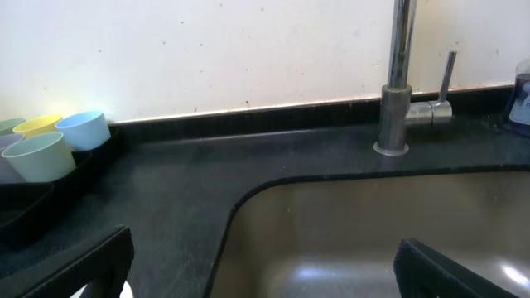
Is it wrong to say the faucet isn't to the left of the green cup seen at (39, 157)?
a. yes b. no
Answer:
b. no
For someone standing in front of the camera and facing it, is the faucet to their right or left?
a. right b. left
Answer:
b. left
